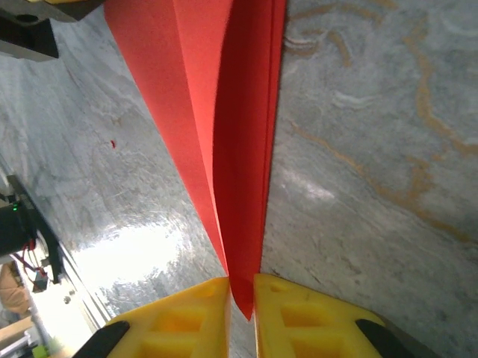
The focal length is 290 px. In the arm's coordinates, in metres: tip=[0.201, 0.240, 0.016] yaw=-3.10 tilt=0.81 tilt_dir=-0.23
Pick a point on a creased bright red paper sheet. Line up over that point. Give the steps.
Creased bright red paper sheet: at (203, 57)
Spot straight below the gripper: (243, 289)
Offset right in the picture ~ -0.008 m
Offset up in the picture ~ 0.069 m
Picture right, in the arm's axes = (cos(yaw), sin(yaw)) = (cos(-3.10), sin(-3.10)) = (-0.999, -0.042)
Picture up, in the arm's axes = (-sin(yaw), cos(yaw)) = (0.042, -0.999)
Move = offset right * picture right + offset up * picture up = -0.008 * (-0.999, -0.042) + 0.069 * (0.042, -0.999) = (0.011, -0.069) m
New position = tip + move = (0.201, 0.240) + (0.011, -0.069) = (0.212, 0.171) m
Length of the move = sqrt(0.011**2 + (-0.069)**2) = 0.070 m
Already lined up (within 0.02 m)? 0.070 >= 0.02, so no
